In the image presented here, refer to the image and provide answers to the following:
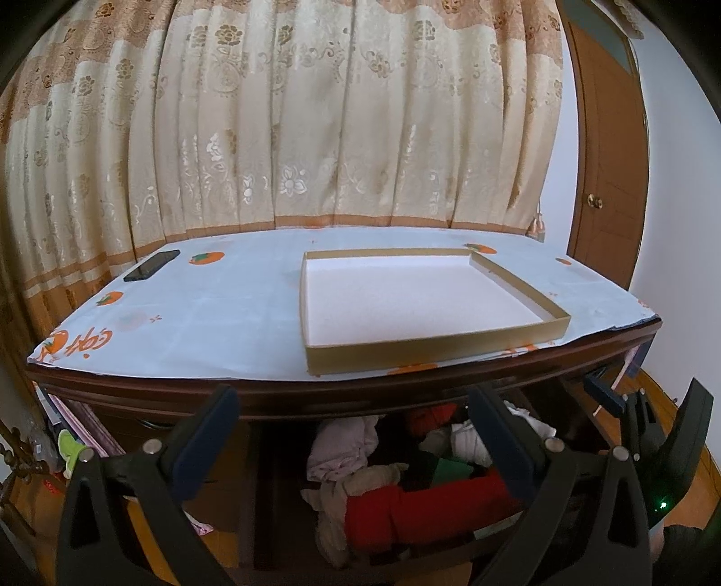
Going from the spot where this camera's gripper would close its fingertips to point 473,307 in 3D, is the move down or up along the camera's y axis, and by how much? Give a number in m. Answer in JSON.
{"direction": "up", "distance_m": 0.035}

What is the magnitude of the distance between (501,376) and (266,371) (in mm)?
229

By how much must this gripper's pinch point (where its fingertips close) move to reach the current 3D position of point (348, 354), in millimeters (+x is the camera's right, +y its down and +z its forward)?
(-3, 3, 89)

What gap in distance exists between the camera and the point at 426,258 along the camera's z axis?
0.468 m

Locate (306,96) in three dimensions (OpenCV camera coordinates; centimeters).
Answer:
(-11.4, -52.5, 53.0)

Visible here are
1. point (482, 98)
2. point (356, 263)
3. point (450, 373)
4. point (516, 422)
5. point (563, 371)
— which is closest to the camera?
point (516, 422)

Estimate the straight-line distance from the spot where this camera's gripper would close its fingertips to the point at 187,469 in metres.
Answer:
0.086

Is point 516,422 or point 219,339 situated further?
point 219,339

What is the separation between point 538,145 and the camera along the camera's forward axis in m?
0.618

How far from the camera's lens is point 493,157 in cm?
64.4

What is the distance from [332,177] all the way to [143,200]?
544 millimetres

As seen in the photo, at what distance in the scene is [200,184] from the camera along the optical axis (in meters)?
0.596

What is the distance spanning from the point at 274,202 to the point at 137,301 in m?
0.446

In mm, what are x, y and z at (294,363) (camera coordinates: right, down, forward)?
(-52, 50, 239)

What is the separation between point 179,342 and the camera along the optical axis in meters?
0.259

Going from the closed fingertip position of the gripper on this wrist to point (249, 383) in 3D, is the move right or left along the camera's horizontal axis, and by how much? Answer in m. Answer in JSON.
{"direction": "left", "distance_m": 0.088}

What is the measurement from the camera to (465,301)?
1.151 feet

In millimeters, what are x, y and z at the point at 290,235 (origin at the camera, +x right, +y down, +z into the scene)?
(-154, -179, 657)

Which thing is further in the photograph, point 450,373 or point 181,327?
point 181,327

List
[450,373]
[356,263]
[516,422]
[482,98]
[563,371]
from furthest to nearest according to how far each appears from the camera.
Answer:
[482,98] → [356,263] → [563,371] → [450,373] → [516,422]

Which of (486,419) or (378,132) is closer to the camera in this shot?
(486,419)

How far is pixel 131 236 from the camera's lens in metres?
0.599

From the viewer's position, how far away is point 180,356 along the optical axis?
0.238m

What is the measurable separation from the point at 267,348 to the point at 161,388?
0.115 metres

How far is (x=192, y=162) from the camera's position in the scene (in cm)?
55.7

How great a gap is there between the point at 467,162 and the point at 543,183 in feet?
1.048

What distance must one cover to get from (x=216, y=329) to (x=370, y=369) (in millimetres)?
178
